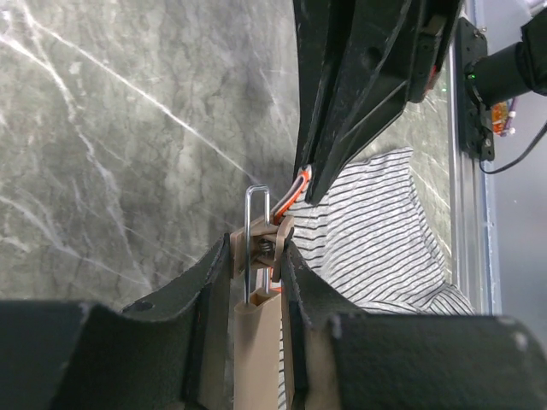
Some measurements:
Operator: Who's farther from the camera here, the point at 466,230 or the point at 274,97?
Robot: point at 466,230
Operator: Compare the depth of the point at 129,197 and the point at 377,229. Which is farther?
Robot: point at 377,229
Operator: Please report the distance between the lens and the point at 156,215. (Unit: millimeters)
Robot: 212
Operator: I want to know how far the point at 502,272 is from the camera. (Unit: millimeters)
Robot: 425
